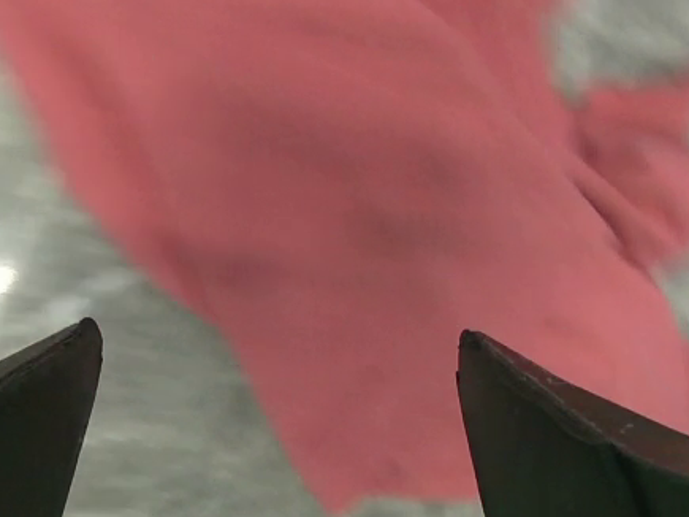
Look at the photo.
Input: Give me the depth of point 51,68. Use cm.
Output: 22.1
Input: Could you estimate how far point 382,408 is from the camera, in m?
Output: 0.295
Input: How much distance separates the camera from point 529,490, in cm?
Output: 10.3
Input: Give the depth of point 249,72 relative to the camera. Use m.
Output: 0.243
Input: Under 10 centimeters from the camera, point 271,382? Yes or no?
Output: No
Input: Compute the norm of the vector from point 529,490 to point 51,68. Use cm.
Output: 21.1
